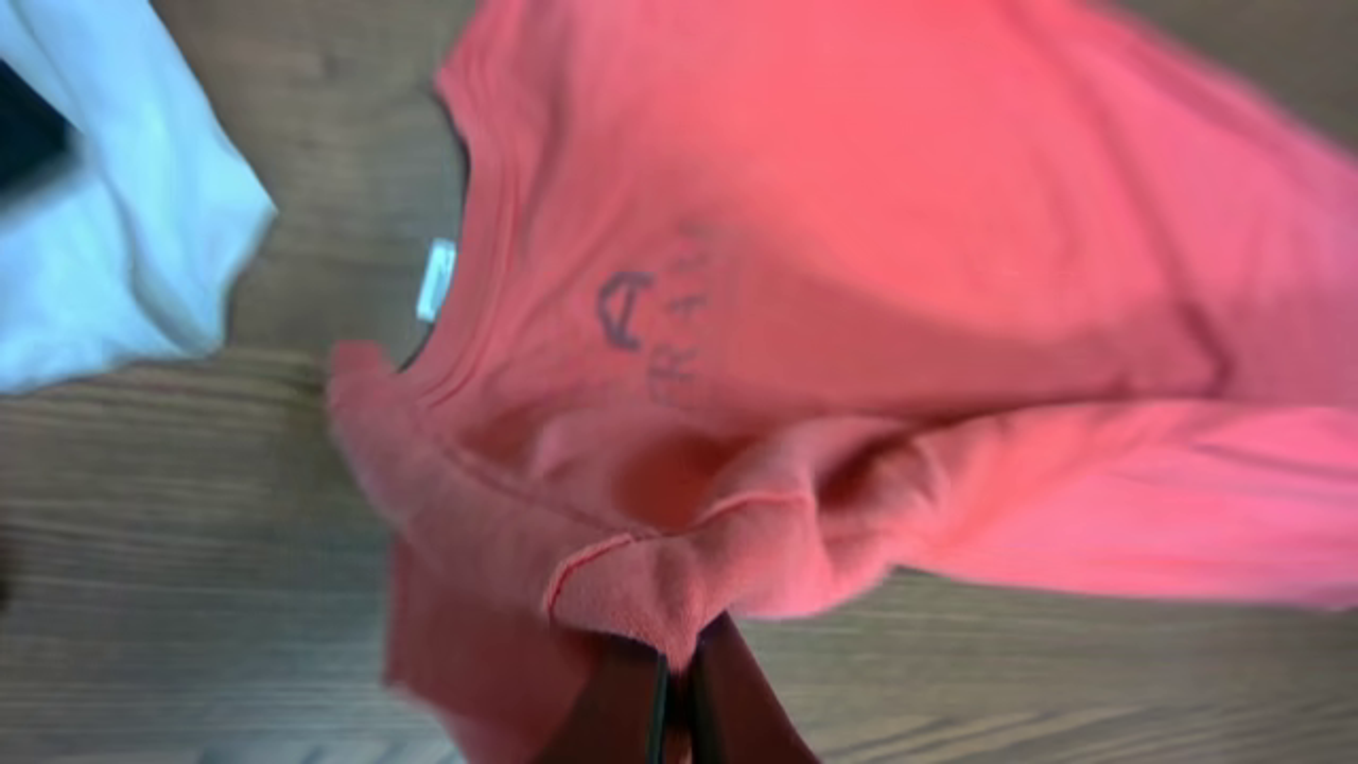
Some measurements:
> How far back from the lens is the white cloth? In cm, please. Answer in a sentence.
The white cloth sits 23.9 cm from the camera.
